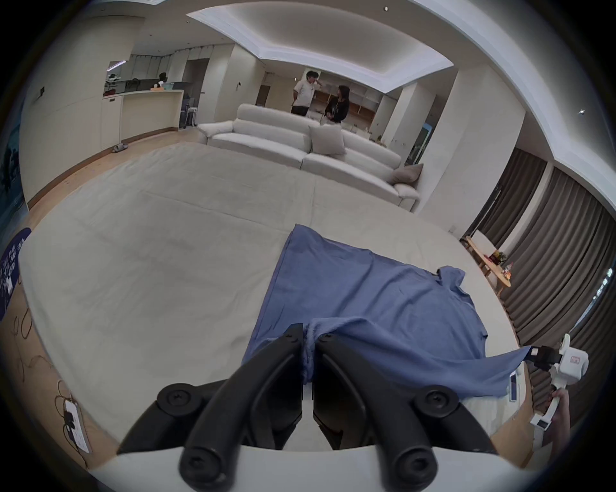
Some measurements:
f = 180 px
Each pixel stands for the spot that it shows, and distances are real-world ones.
distance the spot at pixel 456,187 to the spot at pixel 383,160:
1.01 m
point-to-point distance the spot at pixel 420,182–the spot at pixel 349,193:
1.51 m
the spot at pixel 383,160 or the spot at pixel 456,187 in front:
the spot at pixel 456,187
more distant: the spot at pixel 420,182 or the spot at pixel 422,258:
the spot at pixel 420,182
